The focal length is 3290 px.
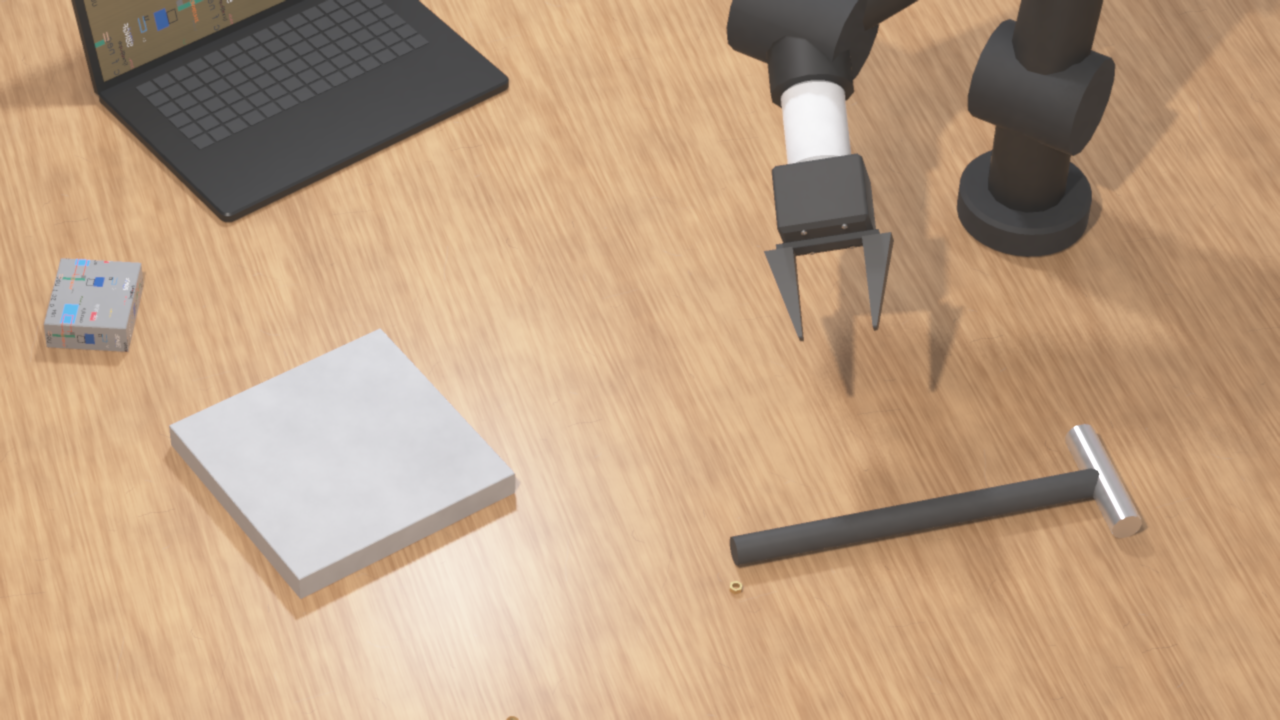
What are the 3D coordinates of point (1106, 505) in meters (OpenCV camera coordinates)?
(0.392, 0.122, 2.768)

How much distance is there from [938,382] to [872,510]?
0.19m

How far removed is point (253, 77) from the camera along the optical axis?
3.14 m

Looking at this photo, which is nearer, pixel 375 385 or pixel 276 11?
pixel 375 385

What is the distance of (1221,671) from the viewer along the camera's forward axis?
2.67 metres

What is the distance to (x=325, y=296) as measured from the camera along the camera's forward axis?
9.671 feet

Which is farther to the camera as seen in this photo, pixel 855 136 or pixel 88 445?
pixel 855 136

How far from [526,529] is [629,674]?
0.18m

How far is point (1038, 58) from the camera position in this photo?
113.89 inches

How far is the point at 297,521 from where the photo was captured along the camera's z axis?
2.72 metres

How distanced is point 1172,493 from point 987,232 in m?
0.33

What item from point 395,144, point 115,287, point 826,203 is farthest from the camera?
point 395,144

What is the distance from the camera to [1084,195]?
3.02 m

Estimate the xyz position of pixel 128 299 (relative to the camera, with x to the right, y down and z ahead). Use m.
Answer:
(-0.450, -0.053, 2.895)

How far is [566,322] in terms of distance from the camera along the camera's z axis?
9.624 feet

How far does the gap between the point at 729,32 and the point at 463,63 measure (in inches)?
17.37

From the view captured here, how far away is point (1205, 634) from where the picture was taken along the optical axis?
2.70m
